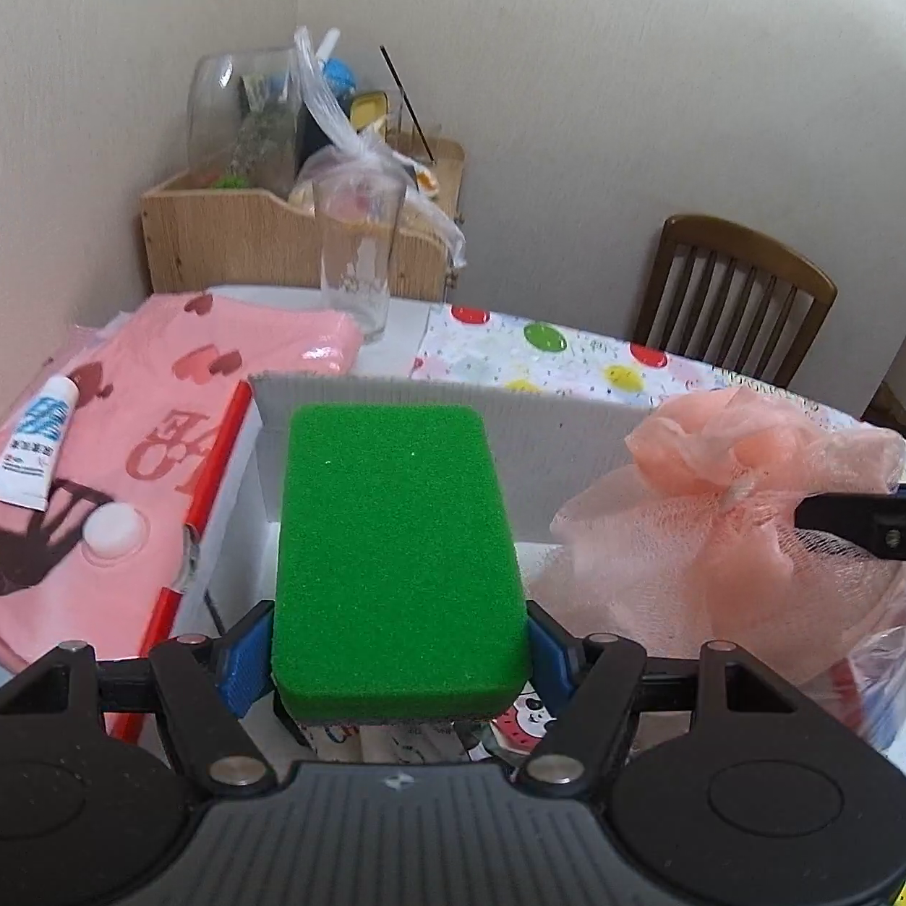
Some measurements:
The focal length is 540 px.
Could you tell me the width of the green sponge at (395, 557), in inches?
About 2.6 inches across.

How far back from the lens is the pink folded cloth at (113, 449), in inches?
Looks like 14.0 inches.

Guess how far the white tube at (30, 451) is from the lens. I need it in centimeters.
I'd say 32.4 centimeters.

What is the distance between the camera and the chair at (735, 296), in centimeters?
Its depth is about 103.2 centimeters.

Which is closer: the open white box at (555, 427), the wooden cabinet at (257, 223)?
The open white box, it seems.

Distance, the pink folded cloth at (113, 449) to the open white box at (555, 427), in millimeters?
Close to 302 millimeters.

